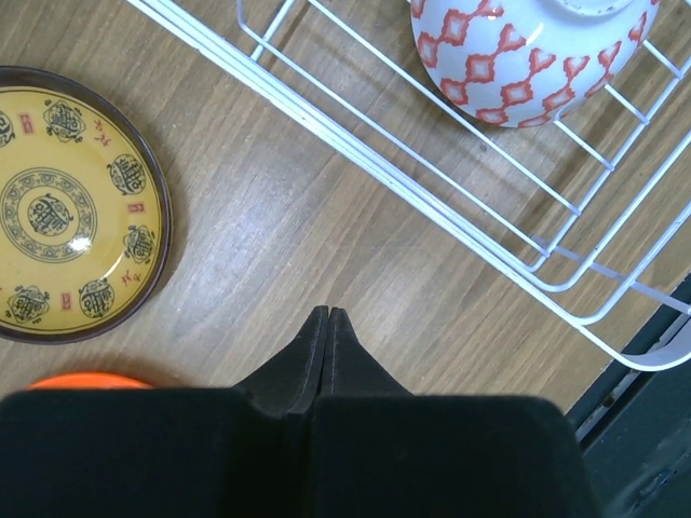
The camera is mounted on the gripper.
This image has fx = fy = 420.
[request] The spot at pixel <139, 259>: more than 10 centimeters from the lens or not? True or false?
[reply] True
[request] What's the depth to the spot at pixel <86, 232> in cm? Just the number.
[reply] 24.5
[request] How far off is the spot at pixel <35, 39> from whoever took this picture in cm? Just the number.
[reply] 22.7
